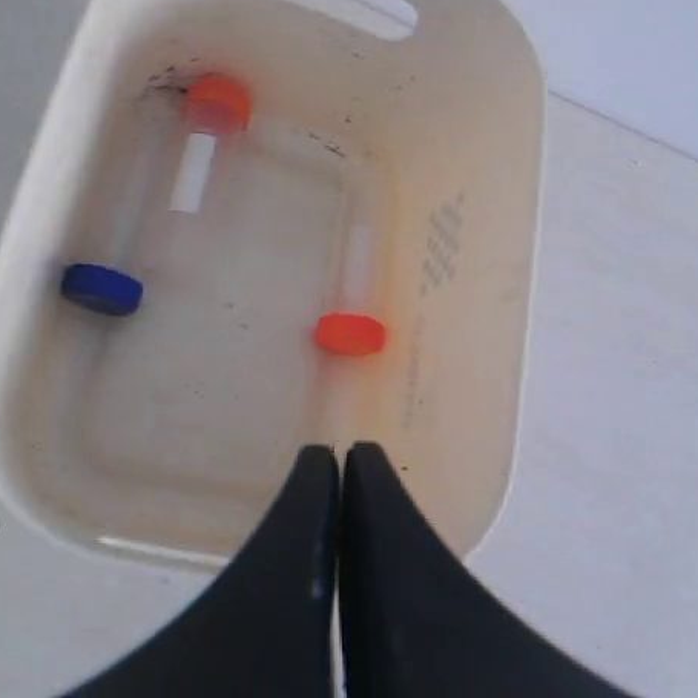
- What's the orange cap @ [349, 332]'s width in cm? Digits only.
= 2.3
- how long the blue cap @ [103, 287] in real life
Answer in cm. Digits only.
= 3.5
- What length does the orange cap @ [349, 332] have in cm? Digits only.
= 3.7
